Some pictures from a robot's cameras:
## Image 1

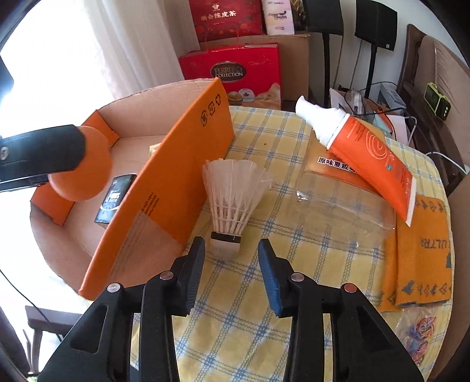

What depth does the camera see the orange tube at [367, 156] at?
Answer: 9.3 cm.
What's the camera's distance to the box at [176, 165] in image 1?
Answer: 13.7 cm.
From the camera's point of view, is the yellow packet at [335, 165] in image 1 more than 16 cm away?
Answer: No.
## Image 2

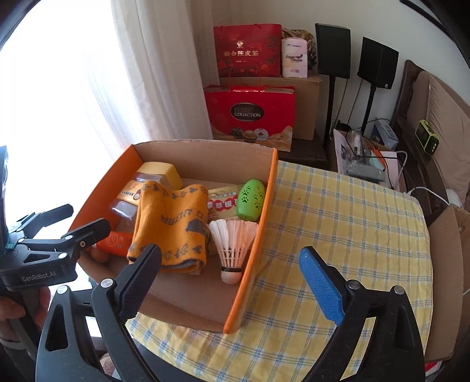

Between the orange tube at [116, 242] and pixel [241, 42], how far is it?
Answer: 65.9 cm.
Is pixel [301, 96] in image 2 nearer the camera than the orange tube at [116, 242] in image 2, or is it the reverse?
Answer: The orange tube at [116, 242] in image 2.
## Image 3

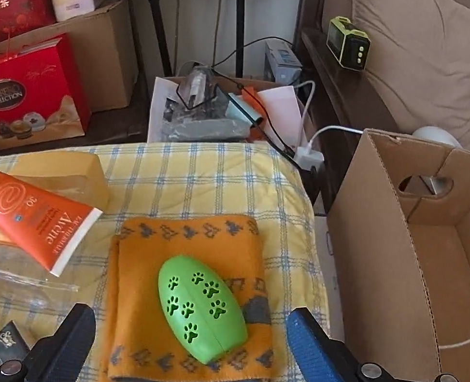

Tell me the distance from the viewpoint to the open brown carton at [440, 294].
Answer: 30.7 cm.
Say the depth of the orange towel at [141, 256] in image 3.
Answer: 20.4 cm.
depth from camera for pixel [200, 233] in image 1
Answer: 18.0 cm.
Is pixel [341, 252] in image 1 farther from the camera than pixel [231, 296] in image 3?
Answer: No.
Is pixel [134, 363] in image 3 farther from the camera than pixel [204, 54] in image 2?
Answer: No.
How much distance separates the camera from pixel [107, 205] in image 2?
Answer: 29.1 cm.
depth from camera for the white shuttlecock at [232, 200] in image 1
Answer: 14.6 cm.
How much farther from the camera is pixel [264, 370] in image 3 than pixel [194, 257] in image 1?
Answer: 5.7 cm.
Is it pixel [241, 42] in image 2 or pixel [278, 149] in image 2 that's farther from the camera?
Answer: Pixel [278, 149] in image 2.
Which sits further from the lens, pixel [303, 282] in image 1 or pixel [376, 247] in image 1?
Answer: Pixel [376, 247] in image 1.
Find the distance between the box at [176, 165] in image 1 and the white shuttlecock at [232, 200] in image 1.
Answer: 5.3 cm.
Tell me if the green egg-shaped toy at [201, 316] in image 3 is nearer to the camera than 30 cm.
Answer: Yes.
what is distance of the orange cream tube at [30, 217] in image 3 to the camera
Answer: 15.2 cm.
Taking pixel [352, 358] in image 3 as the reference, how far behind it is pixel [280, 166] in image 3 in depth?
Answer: 23.4 cm.
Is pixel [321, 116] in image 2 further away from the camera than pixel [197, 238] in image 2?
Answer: Yes.
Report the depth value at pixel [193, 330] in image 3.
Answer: 15.7 cm.
